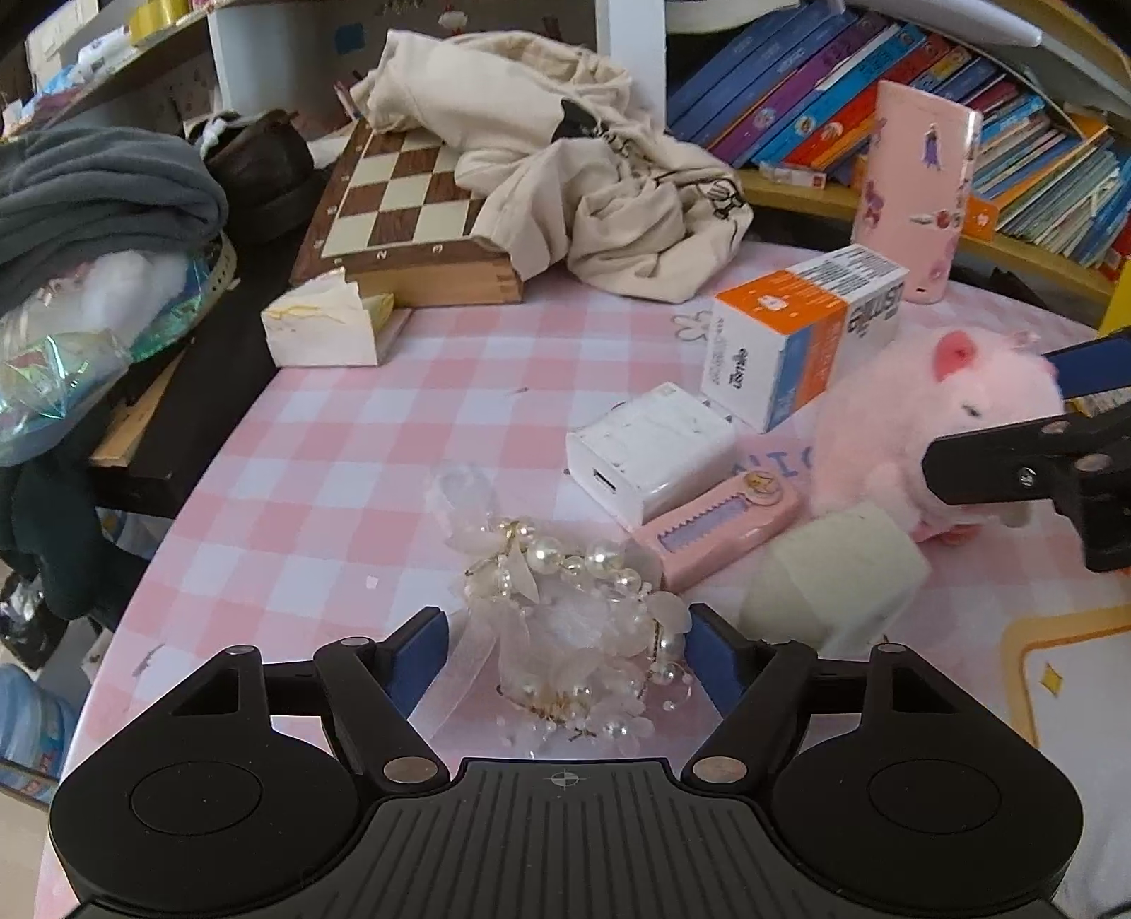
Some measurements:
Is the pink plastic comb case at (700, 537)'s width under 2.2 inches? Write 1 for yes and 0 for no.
1
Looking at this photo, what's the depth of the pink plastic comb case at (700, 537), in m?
0.175 metres
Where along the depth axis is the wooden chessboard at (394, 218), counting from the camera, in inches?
11.3 inches
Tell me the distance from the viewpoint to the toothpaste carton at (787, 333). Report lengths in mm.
191 millimetres
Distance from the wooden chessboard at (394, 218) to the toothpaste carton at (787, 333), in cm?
24.1 centimetres
